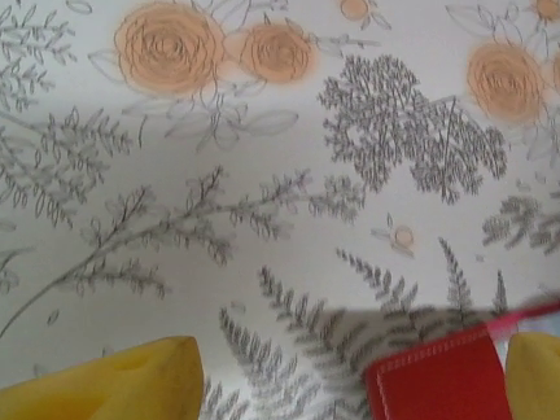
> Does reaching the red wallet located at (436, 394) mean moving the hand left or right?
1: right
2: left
1
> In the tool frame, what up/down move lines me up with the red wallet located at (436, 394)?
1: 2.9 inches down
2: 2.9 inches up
1
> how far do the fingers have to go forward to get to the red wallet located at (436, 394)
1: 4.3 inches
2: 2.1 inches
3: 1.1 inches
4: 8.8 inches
2
